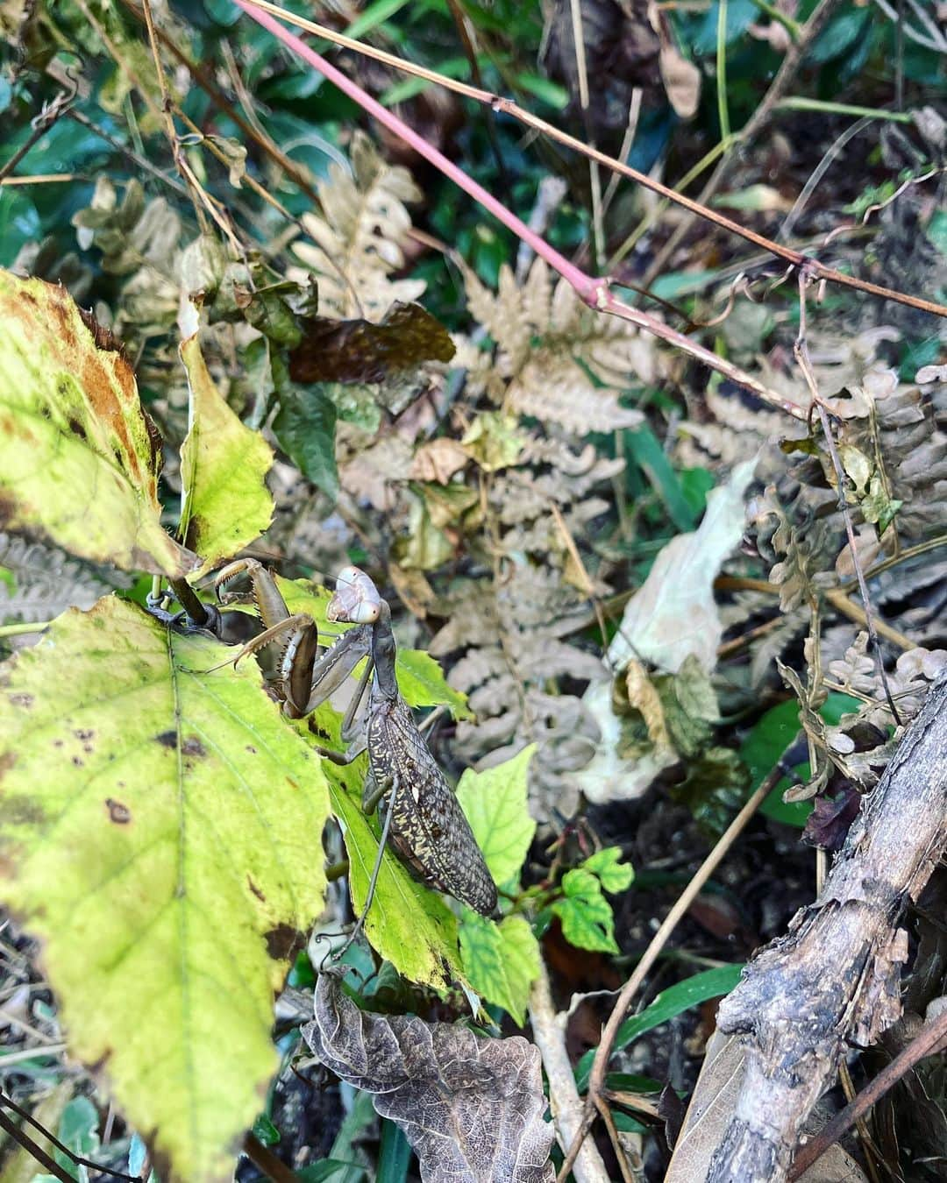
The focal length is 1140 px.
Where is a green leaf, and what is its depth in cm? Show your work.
Pixel: (219, 472)
Endpoints: (195, 333), (231, 555)
Size in the image = √((231 − 195)² + (555 − 333)²) = 225 px
Real size ≈ 3.3 cm
Depth = focal length × real size ÷ size in the image = 1140 × 3.3 ÷ 225 = 16.7 cm
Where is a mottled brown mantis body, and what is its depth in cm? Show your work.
Pixel: (375, 733)
Endpoints: (254, 560), (486, 915)
Size in the image = √((486 − 254)² + (915 − 560)²) = 424 px
Real size ≈ 6.9 cm
Depth = focal length × real size ÷ size in the image = 1140 × 6.9 ÷ 424 = 18.6 cm
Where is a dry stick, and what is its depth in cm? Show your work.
Pixel: (839, 479)
Endpoints: (801, 273), (896, 724)
Size in the image = √((896 − 801)² + (724 − 273)²) = 461 px
Real size ≈ 8.0 cm
Depth = focal length × real size ÷ size in the image = 1140 × 8.0 ÷ 461 = 19.8 cm
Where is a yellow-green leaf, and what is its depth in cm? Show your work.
Pixel: (395, 888)
Endpoints: (313, 717), (438, 987)
Size in the image = √((438 − 313)² + (987 − 717)²) = 298 px
Real size ≈ 4.3 cm
Depth = focal length × real size ÷ size in the image = 1140 × 4.3 ÷ 298 = 16.4 cm
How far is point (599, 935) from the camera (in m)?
0.20
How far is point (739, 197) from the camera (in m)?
0.33
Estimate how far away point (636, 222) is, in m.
0.33
